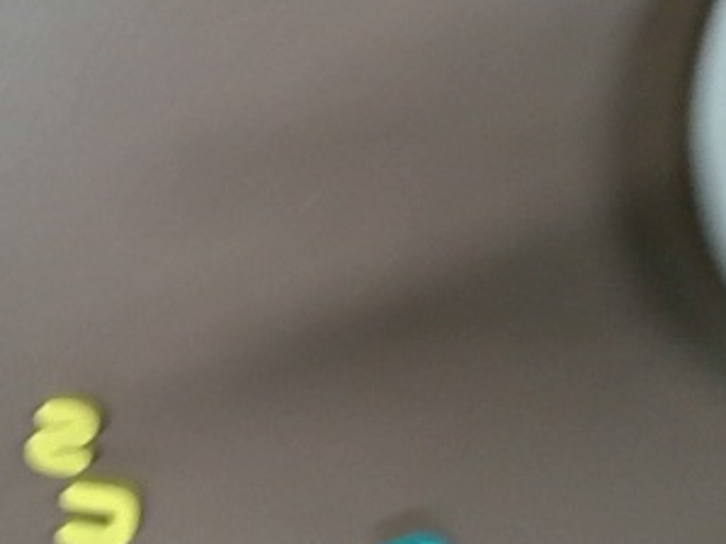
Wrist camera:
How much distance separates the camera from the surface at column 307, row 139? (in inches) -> 11.6 in.
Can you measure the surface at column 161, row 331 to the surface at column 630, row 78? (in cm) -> 16.9 cm.
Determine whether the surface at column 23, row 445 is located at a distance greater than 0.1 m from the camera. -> Yep.
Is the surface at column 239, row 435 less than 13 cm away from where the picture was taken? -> Nope.
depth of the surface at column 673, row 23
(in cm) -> 30.1 cm.
